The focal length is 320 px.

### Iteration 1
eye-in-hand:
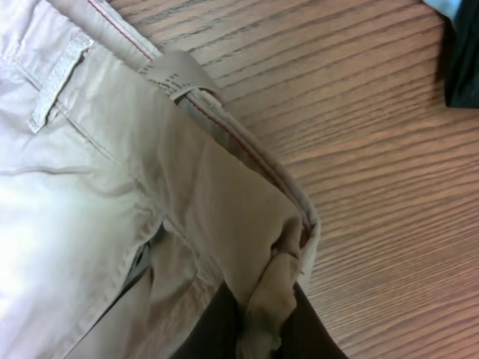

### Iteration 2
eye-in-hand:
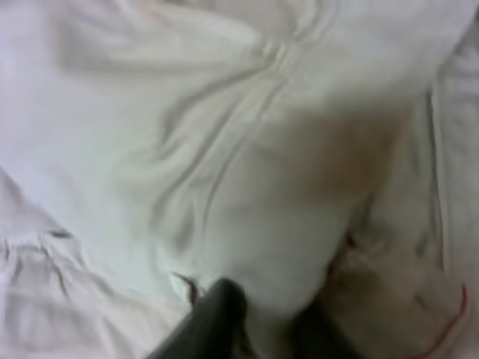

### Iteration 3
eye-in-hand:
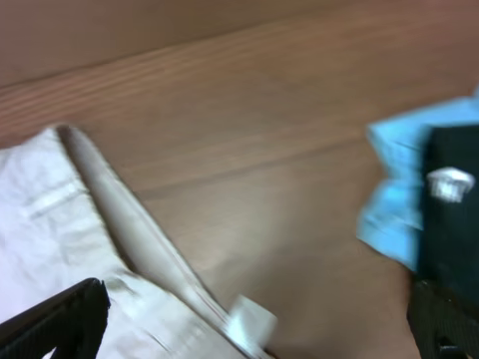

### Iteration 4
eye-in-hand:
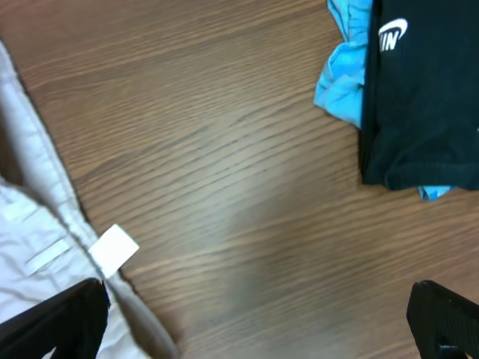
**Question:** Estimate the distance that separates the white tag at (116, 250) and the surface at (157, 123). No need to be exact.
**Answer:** roughly 14 cm

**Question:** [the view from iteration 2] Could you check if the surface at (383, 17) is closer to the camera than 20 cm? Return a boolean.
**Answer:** true

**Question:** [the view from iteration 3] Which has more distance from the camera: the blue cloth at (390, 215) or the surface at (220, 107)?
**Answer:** The surface at (220, 107) lies farther out.

